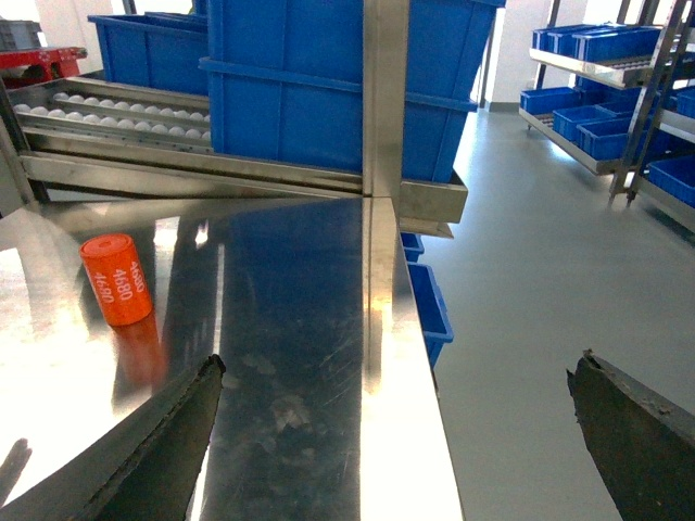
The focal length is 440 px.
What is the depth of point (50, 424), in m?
0.338
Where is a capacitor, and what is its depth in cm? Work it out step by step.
Position in the image: (117, 281)
Edge pixels: (102, 234), (132, 323)
Apparent span = √((132 − 102)² + (323 − 234)²) = 94 px
Real span ≈ 9.3 cm
Depth = focal length × real span / apparent span = 440 × 9.3 / 94 = 43.5 cm
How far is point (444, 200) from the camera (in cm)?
80.8
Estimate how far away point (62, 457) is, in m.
0.313
